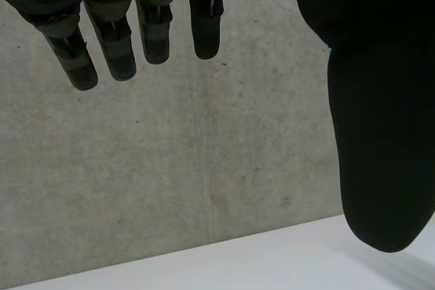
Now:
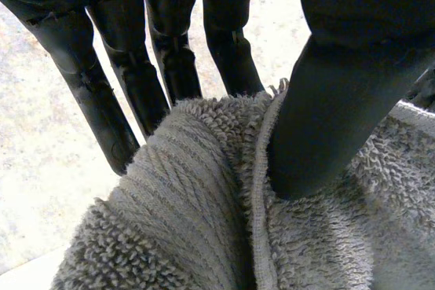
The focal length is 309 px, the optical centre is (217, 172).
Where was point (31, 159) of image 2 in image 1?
[36, 191]
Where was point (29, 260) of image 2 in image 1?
[4, 287]
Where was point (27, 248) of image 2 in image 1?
[6, 275]
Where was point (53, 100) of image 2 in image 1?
[73, 141]
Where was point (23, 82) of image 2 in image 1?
[50, 120]
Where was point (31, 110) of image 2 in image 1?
[50, 146]
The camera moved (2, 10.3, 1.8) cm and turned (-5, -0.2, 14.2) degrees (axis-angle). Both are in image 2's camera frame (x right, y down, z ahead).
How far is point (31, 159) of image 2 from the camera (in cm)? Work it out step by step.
Same point in image 1: (36, 191)
Lens distortion: small
Corrected for the turn = (36, 191) rotated by (5, 0.2, -14.2) degrees = (46, 208)
Parallax in y = 208 - 159 = 49 px
Pixels from centre = 208 - 172 = 36 px
Depth = (focal length * move down - pixels from centre * move ahead) / parallax = (309 * 10.3 - 36 * 1.8) / 49 = (3182.7 - 64.8) / 49 = 3117.9 / 49 = 63.6 cm
